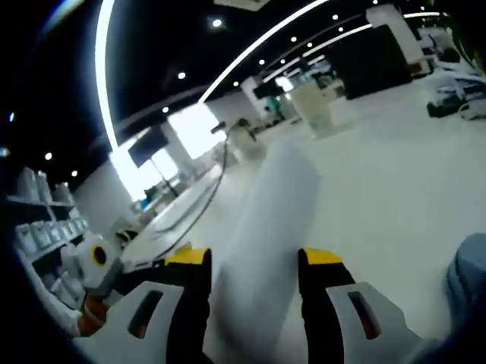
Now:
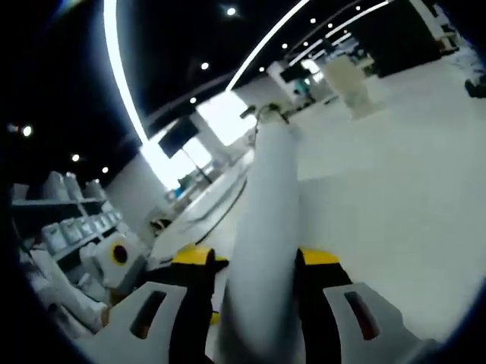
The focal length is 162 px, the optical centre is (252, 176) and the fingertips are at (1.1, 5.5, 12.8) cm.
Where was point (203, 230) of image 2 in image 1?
[171, 240]
